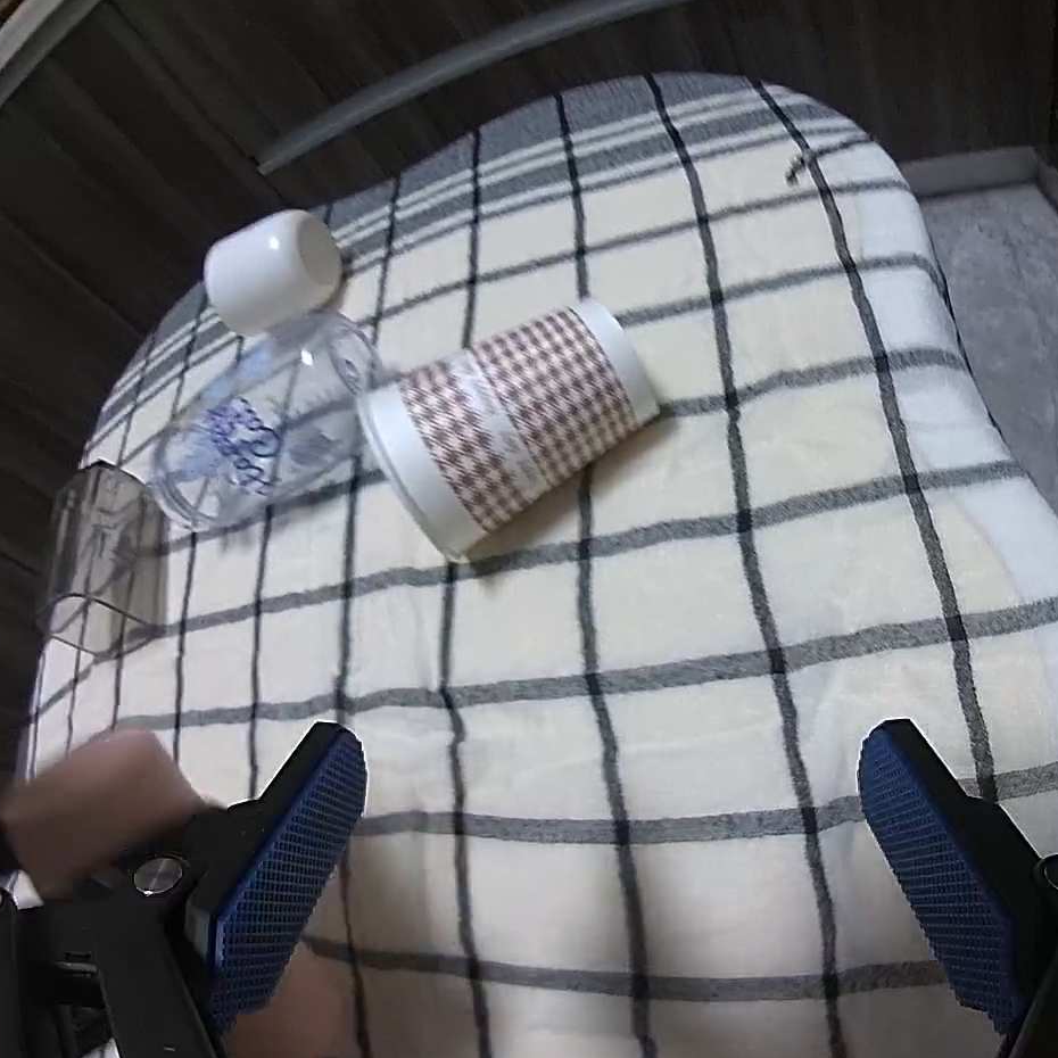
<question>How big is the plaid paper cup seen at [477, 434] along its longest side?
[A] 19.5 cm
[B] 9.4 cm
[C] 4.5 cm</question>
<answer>[B] 9.4 cm</answer>
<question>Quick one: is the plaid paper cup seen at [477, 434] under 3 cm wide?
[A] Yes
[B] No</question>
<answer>[B] No</answer>
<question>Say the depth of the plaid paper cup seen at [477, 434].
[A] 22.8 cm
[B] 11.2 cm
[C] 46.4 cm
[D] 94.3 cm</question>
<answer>[A] 22.8 cm</answer>
